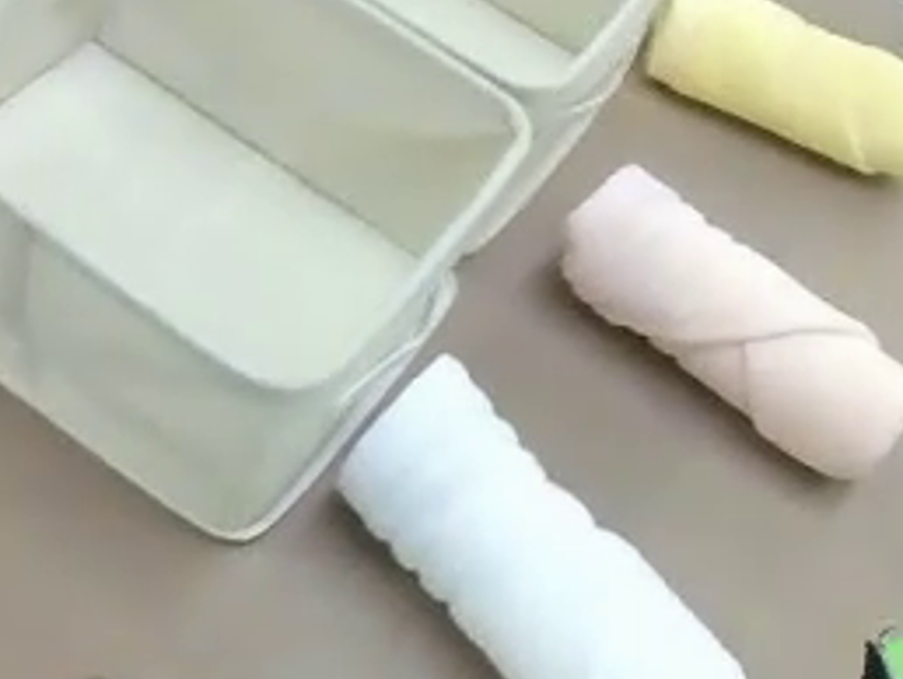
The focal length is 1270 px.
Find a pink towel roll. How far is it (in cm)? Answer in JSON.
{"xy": [799, 365], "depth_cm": 66.8}
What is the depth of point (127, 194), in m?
0.685
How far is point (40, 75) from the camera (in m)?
0.709
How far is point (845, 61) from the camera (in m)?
0.812
